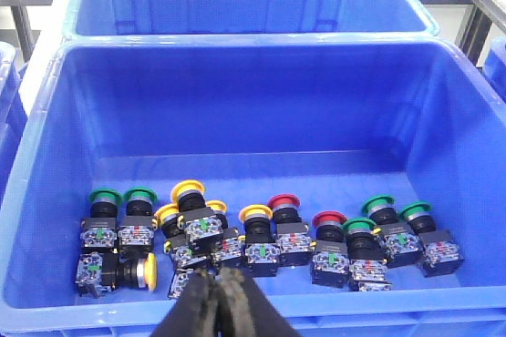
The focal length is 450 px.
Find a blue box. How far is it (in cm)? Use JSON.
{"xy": [91, 17], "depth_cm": 58.1}
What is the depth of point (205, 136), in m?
0.56
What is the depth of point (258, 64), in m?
0.49
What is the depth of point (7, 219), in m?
0.31
